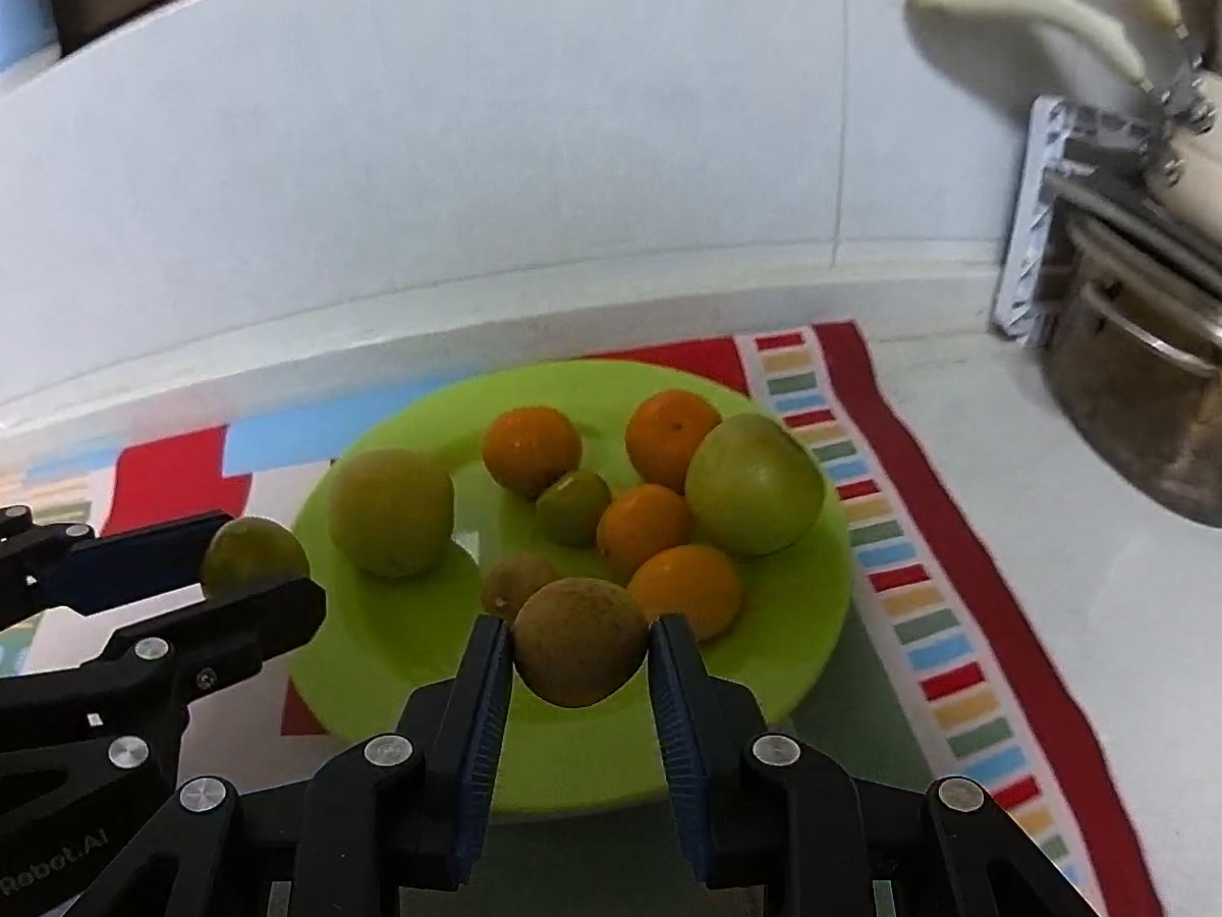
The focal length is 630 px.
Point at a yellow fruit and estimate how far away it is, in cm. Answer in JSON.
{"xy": [578, 633], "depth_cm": 11.3}
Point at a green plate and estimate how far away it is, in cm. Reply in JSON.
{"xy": [392, 637], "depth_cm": 21.4}
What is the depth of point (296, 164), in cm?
25.9
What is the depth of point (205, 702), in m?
0.202
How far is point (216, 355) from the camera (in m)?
0.313
